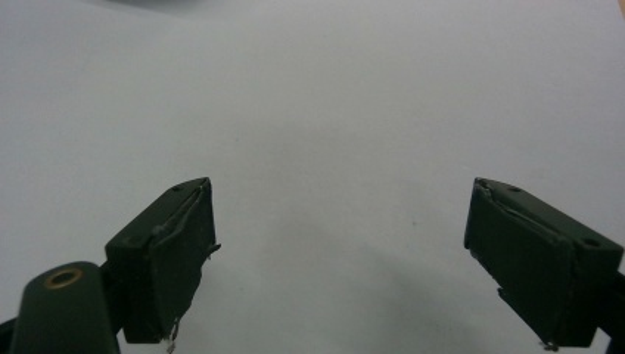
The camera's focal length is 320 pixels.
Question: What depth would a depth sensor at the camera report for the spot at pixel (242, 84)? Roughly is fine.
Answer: Close to 18 centimeters.

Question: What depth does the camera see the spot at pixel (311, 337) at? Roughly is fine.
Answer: About 11 centimeters.

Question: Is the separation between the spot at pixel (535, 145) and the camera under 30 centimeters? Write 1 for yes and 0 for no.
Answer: 1

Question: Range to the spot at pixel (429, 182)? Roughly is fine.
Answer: Close to 15 centimeters.

